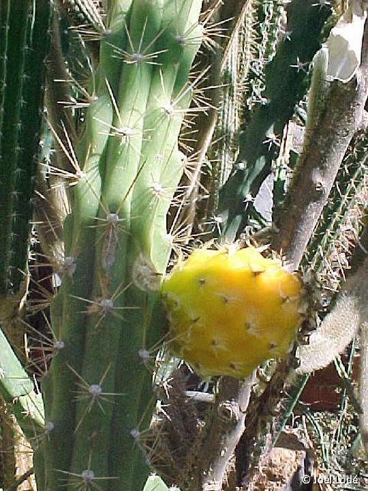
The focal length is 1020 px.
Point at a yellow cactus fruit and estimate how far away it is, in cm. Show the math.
Location: (230, 310)
Edge pixels: (169, 318), (300, 301)
Apparent size = √((300 - 169)² + (318 - 301)²) = 132 px
Real size ≈ 5.7 cm
Depth = focal length · real size / apparent size = 1020 · 5.7 / 132 = 44.0 cm
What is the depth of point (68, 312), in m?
0.451
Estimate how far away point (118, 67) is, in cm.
46.5
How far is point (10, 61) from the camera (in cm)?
59.9
